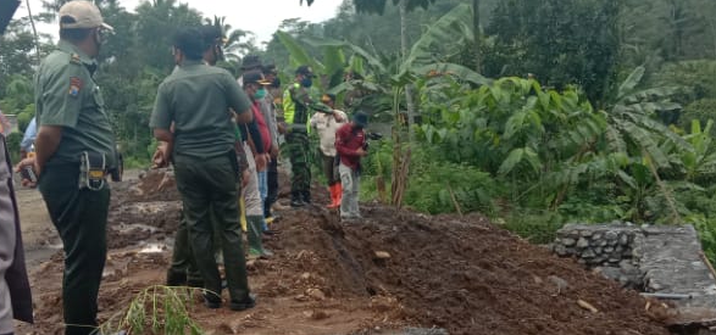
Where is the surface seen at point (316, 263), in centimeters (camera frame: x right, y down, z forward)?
(-33, 77, 635)

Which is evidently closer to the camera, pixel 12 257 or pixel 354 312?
pixel 12 257

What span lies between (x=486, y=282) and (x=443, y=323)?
1582mm

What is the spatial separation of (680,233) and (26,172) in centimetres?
953

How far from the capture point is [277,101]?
10084 mm

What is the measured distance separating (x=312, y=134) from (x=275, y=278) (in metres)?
7.07

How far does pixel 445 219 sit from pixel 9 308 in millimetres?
9649

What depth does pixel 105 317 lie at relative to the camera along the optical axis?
5043 mm

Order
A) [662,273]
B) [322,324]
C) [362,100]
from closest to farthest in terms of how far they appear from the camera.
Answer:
[322,324]
[662,273]
[362,100]

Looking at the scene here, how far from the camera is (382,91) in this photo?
13.3 meters

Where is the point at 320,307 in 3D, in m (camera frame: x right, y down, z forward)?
(-0.24, 0.90, 5.15)

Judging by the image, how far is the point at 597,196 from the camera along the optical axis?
45.0ft

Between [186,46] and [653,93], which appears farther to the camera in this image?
[653,93]

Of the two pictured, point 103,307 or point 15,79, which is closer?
point 103,307

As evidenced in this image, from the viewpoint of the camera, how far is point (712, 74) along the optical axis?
21.0 meters

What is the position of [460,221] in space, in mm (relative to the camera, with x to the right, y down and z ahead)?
(1461, 768, 11488)

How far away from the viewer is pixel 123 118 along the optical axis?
28.8 metres

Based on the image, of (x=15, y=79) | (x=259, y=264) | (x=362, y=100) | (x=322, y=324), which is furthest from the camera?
(x=15, y=79)

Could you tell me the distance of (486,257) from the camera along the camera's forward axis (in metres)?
9.03

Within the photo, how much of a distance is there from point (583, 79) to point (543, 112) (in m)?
4.49

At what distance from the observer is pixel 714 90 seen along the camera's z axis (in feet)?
69.6

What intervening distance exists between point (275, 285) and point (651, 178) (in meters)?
10.3

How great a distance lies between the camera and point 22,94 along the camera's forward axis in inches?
1114
